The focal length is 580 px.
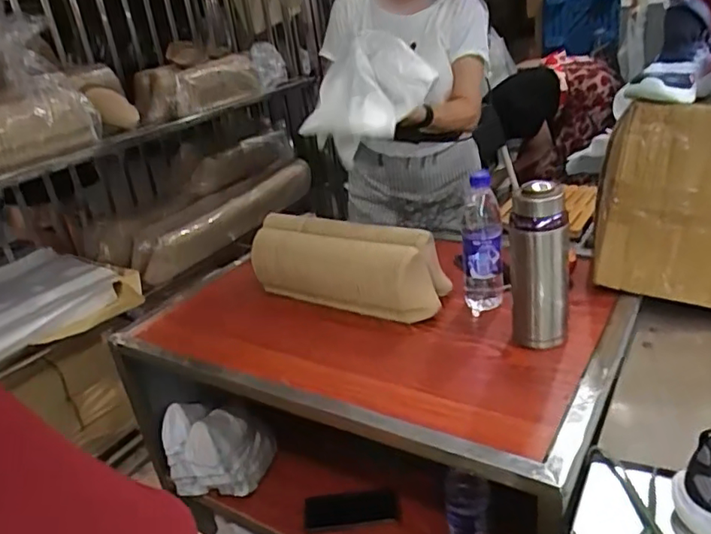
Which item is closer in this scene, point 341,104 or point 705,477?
point 705,477

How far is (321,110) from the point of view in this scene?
107.0 cm

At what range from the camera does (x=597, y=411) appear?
28.29 inches

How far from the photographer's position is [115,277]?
1691mm

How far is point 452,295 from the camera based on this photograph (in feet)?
3.42

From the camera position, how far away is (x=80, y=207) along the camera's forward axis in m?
2.46

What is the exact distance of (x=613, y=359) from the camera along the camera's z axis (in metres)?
0.83

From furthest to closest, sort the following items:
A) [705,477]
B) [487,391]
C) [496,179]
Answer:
[496,179] > [487,391] > [705,477]

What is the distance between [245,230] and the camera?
203.2cm

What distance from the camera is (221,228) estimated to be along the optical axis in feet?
6.50

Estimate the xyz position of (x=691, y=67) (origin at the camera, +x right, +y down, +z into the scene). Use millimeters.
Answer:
(472, -281, 814)

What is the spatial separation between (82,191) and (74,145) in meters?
0.98

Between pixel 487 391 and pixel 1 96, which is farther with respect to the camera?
pixel 1 96

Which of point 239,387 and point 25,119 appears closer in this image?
point 239,387

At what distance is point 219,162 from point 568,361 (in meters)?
1.57

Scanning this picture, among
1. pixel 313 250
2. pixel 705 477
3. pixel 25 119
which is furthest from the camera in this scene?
pixel 25 119

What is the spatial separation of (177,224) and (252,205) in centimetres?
36.3

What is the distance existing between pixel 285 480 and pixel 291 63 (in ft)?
5.35

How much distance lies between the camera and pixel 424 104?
1.16 meters

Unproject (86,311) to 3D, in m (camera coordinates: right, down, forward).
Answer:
(-0.773, 0.128, 1.661)

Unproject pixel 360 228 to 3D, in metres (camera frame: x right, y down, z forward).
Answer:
(0.009, -0.070, 1.051)

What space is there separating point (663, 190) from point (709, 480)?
1.488 feet

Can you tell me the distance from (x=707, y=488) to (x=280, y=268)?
2.568 feet
